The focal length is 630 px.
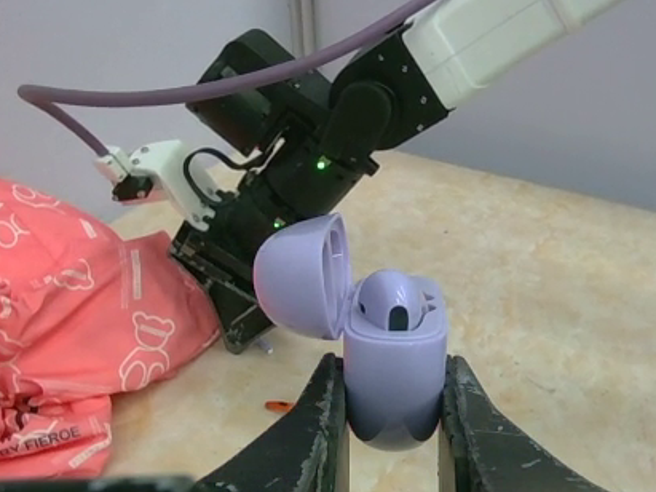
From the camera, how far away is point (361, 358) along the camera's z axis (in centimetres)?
11.2

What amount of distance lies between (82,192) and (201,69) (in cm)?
21.9

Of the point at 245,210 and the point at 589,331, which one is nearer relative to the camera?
the point at 245,210

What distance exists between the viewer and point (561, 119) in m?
0.787

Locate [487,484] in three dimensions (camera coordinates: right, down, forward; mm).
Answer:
(20, 29, 73)

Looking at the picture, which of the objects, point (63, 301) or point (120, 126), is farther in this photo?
point (120, 126)

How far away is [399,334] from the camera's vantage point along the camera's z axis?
11.1cm

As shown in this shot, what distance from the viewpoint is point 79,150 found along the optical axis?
704 millimetres

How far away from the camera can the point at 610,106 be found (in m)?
0.745

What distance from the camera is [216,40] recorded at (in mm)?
825

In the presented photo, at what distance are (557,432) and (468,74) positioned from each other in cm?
27.0

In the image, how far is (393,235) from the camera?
0.695 metres

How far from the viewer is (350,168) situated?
40.9cm

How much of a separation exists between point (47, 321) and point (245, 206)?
172mm

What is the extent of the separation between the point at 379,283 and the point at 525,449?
0.139ft

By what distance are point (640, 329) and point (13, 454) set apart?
1.663ft

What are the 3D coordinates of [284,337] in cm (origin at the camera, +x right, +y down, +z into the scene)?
(-3.7, 8.2, 55.7)

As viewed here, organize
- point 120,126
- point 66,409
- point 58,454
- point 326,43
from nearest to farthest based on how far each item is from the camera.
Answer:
point 58,454 → point 66,409 → point 120,126 → point 326,43

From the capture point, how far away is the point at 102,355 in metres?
0.482

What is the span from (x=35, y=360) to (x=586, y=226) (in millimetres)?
568

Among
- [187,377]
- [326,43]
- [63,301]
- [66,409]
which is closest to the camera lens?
[66,409]

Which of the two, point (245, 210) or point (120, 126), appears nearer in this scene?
point (245, 210)

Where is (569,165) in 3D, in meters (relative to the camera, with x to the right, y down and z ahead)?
(0.320, -0.107, 0.807)
